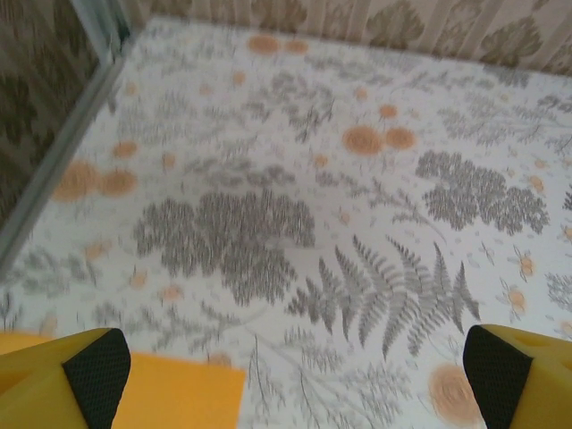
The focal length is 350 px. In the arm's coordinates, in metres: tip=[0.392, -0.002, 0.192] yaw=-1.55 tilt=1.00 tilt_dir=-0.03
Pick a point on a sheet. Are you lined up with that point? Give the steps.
Sheet: at (298, 212)
Spot straight below the gripper: (275, 392)
Error right in the image ≈ 0.019 m
Error up in the image ≈ 0.148 m
Image right, in the arm's axes = (cos(yaw), sin(yaw)) = (cos(-1.55), sin(-1.55)) = (0.021, -1.000)
Image up, in the arm's axes = (-sin(yaw), cos(yaw)) = (1.000, 0.021)
Move = error right × image right + error up × image up = 0.019 × (0.021, -1.000) + 0.148 × (1.000, 0.021) = (0.148, -0.016) m
New position = tip + move = (0.392, -0.002) + (0.148, -0.016) = (0.540, -0.018) m
Distance to move = √(0.148² + (-0.016)²) = 0.149 m
Lined up (within 0.02 m)? 0.149 ≥ 0.02, so no
